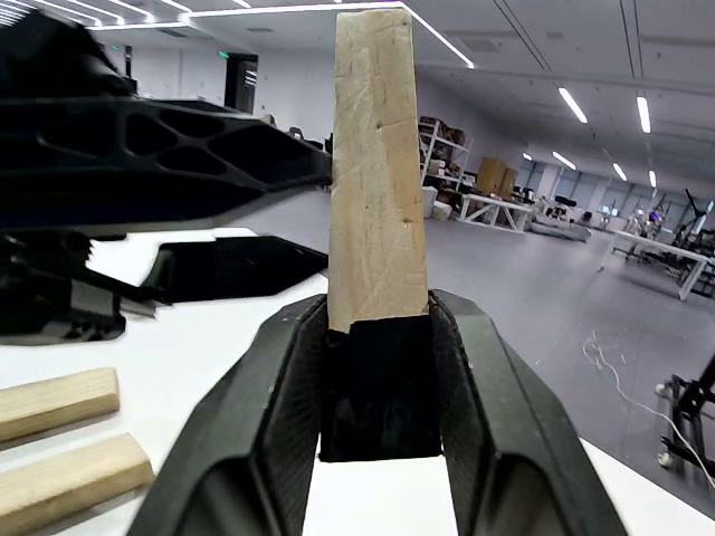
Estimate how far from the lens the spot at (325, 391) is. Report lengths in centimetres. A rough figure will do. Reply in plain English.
The distance from the camera to the spot at (325, 391) is 8 centimetres.

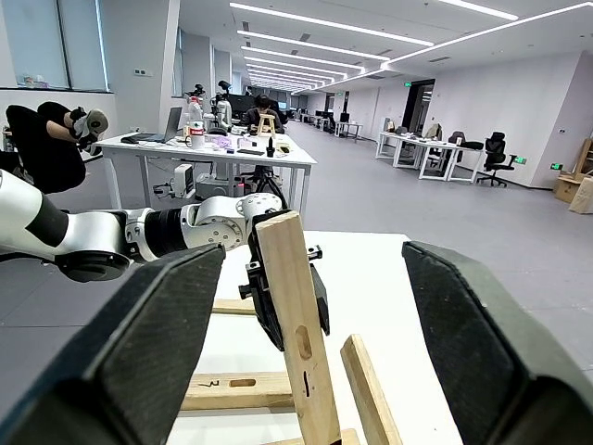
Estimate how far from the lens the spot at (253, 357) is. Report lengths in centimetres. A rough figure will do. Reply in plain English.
The distance from the camera to the spot at (253, 357) is 41 centimetres.

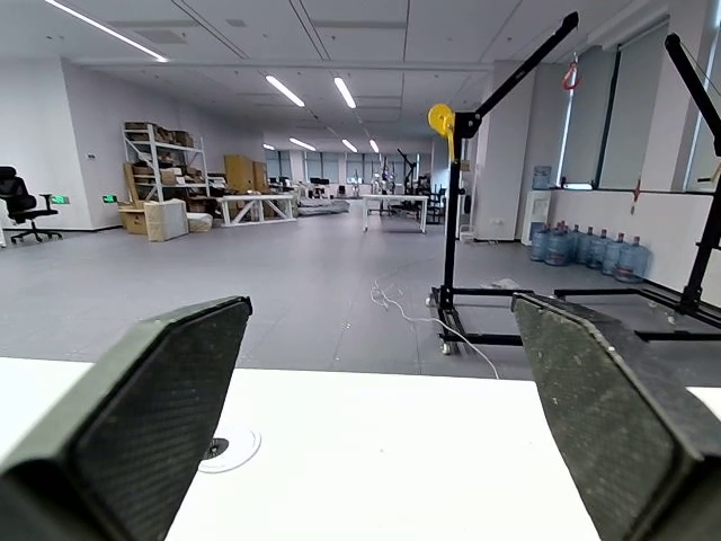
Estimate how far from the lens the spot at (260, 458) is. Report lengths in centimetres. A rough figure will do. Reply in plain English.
The distance from the camera to the spot at (260, 458) is 30 centimetres.

